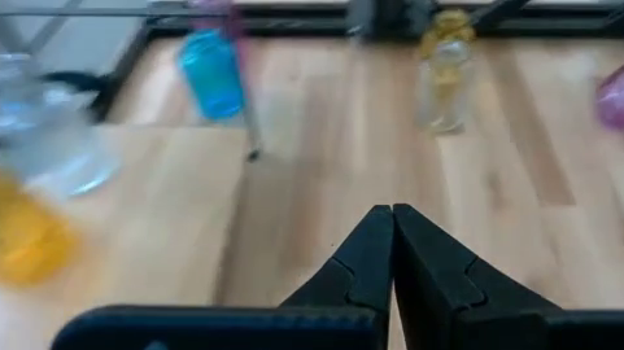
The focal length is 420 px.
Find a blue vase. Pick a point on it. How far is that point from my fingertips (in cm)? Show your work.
Where the fingertips would meet: pixel (395, 225), depth ≈ 11.0 cm
Blue vase: pixel (208, 61), depth ≈ 46.9 cm
Forward = object depth − fingertip depth = 46.9 − 11.0 = 35.9 cm
Right of the fingertips ≈ -17.6 cm
Down from the fingertips ≈ -12.0 cm
Straight-line distance = √(forward² + right² + down²) = √(35.9² + (-17.6)² + (-12.0)²) = 41.7 cm
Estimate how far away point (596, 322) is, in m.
0.035
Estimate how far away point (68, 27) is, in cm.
219.9
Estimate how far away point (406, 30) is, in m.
0.614
